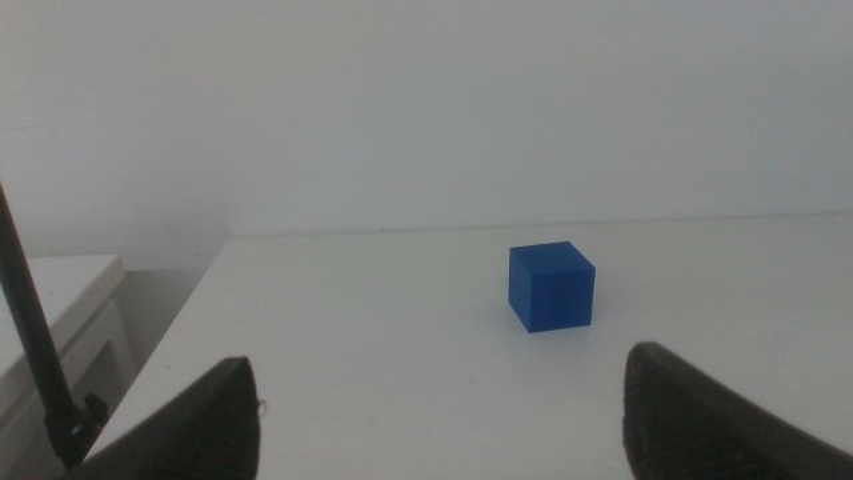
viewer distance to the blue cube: 44.9 centimetres
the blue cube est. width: 6.8 centimetres
